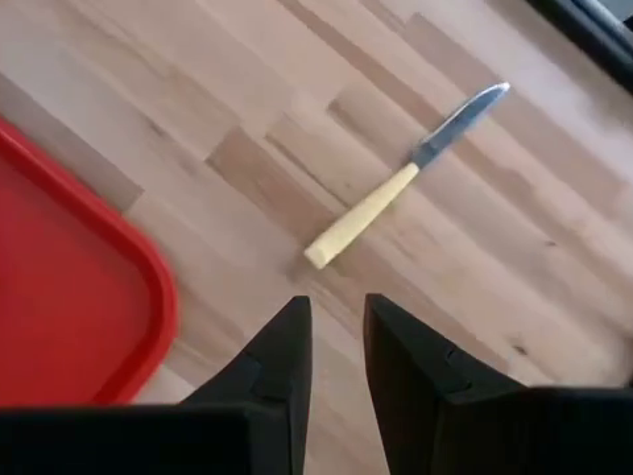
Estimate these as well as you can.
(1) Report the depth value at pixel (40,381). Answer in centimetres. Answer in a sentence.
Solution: Measured from the camera, pixel (40,381) is 29.1cm away.
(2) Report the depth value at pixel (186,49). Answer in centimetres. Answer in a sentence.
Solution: Measured from the camera, pixel (186,49) is 31.9cm away.
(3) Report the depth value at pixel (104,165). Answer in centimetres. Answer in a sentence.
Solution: Measured from the camera, pixel (104,165) is 30.6cm away.
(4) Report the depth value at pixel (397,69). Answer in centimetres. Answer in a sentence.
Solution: Measured from the camera, pixel (397,69) is 34.5cm away.
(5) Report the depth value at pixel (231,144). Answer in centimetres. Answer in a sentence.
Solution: Measured from the camera, pixel (231,144) is 32.2cm away.
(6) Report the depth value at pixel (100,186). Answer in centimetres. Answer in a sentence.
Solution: Measured from the camera, pixel (100,186) is 30.5cm away.
